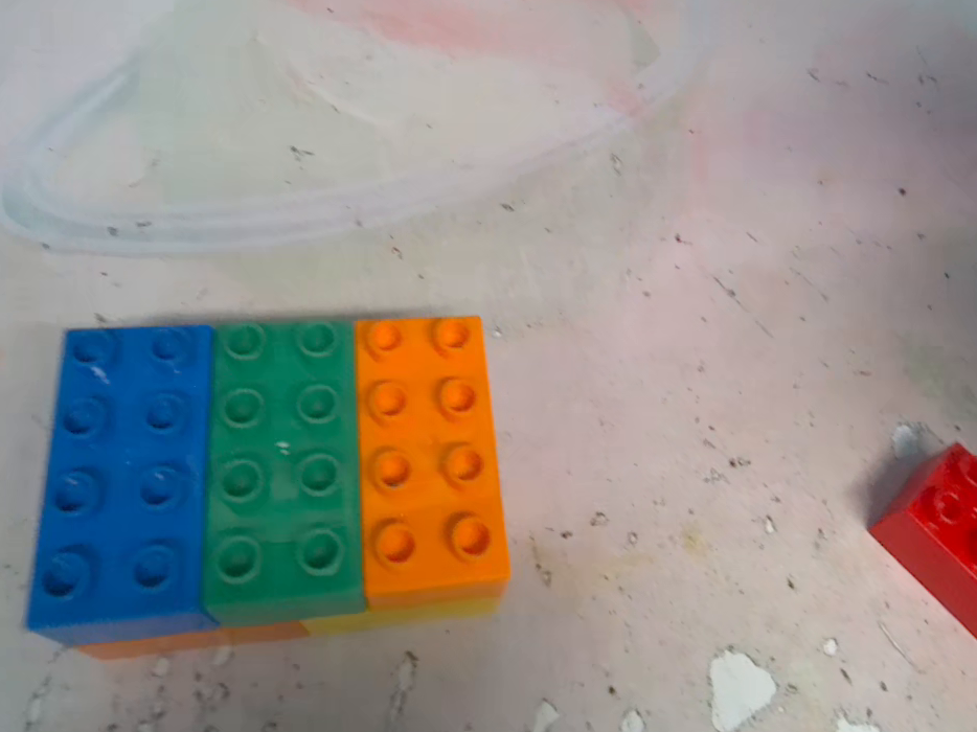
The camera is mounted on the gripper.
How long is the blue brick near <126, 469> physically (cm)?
Around 6.5 cm.

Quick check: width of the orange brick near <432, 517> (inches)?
Around 1.2 in.

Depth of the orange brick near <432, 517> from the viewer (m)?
Around 0.158 m.

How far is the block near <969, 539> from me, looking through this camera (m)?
Around 0.200 m.

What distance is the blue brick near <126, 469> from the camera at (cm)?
Around 15.2 cm.

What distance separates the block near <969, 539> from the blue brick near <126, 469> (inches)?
Around 8.5 in.

